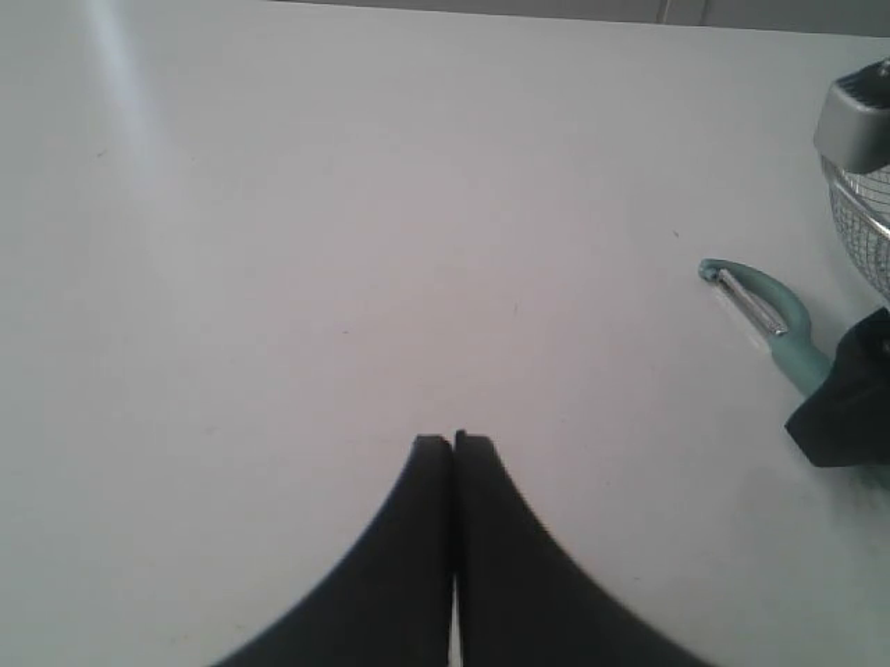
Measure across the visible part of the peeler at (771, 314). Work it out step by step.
Real span ≈ 2.5 cm
Opposite edges: (757, 327), (795, 294)
Apparent span = √((795 - 757)² + (327 - 294)²) = 50 px
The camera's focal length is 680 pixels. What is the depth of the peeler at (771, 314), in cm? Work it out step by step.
Depth = focal length × real span / apparent span = 680 × 2.5 / 50 = 34.0 cm
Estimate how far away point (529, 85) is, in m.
0.561
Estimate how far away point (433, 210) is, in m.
0.413
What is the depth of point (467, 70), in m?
0.580
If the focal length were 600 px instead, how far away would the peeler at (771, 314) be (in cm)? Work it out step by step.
Depth = focal length × real span / apparent span = 600 × 2.5 / 50 = 30.0 cm
